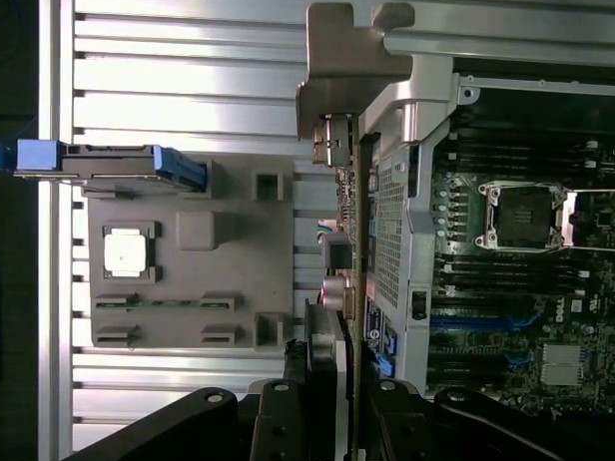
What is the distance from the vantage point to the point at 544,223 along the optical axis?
0.41 metres

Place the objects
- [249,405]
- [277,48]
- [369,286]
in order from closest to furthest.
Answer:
[249,405], [369,286], [277,48]

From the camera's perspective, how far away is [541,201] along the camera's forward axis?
41.3 centimetres

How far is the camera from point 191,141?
425mm

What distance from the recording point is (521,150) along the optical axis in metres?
0.41

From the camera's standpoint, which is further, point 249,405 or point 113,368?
point 113,368

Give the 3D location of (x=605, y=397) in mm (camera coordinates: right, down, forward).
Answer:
(330, 185, 425)

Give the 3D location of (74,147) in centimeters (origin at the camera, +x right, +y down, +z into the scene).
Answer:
(-16.1, -5.8, 27.2)

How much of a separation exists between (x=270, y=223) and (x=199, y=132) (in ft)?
0.41

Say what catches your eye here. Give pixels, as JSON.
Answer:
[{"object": "gpu", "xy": [356, 234]}]

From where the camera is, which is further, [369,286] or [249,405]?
[369,286]

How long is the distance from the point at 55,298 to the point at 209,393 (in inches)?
16.25

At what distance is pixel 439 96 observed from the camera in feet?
0.86

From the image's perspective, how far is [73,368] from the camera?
1.417ft

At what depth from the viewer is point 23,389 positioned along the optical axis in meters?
1.29

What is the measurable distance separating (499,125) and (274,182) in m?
0.23

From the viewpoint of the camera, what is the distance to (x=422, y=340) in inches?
10.49

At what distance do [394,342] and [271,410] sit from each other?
21.0 cm
